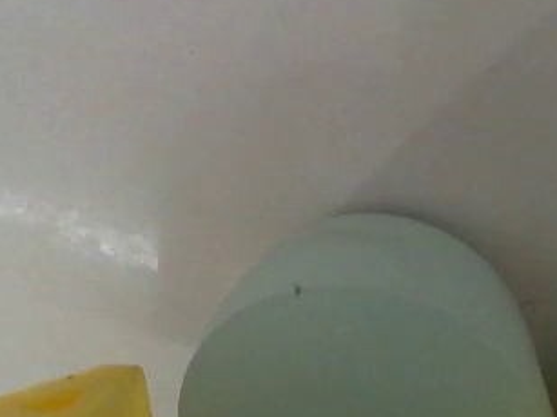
How far do you reckon pixel (x=432, y=354) is from the pale mint case @ (x=347, y=347)? Report lengths in millimetres. Just the number. 9
What distance is pixel (x=432, y=354) from the camera at? Report lengths in millimetres. Just the number. 73
distance from camera to pixel (x=166, y=294)? Report lengths in millimetres. Just the number. 104
Of pixel (x=205, y=242) and the pale mint case @ (x=347, y=347), which lies nearer to the camera? pale mint case @ (x=347, y=347)
Judging from the image, how far is pixel (x=434, y=298) from pixel (x=166, y=294)? Report lengths in millimetres. Just the number. 45
Find the distance between pixel (x=193, y=160) and pixel (x=49, y=142). Report lengths in millimetres. Just the number. 21
is pixel (x=434, y=298) more distant from the lens than pixel (x=49, y=142) no
